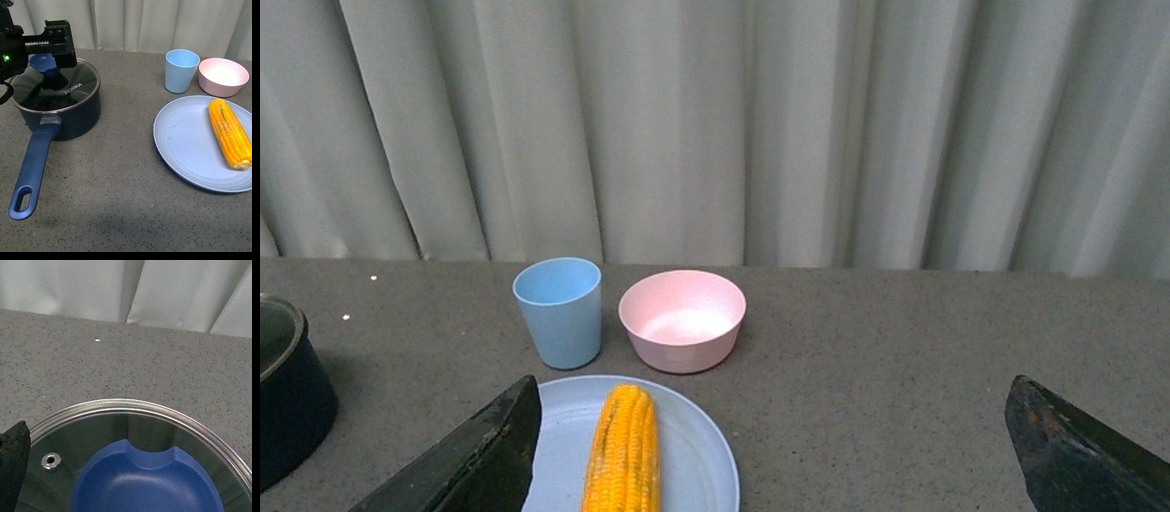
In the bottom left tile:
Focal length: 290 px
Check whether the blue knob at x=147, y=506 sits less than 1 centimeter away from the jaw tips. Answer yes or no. no
